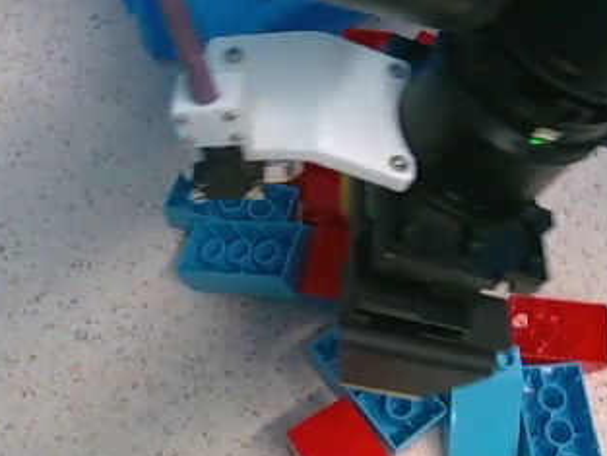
how wide the light blue lego at (241, 259) is? (in cm) Round it.
Answer: 4cm
Roughly how far is the light blue lego at (241, 259) from the light blue studded plastic brick at (276, 206) in the actual scene? (in cm) Round it.
Answer: 4cm
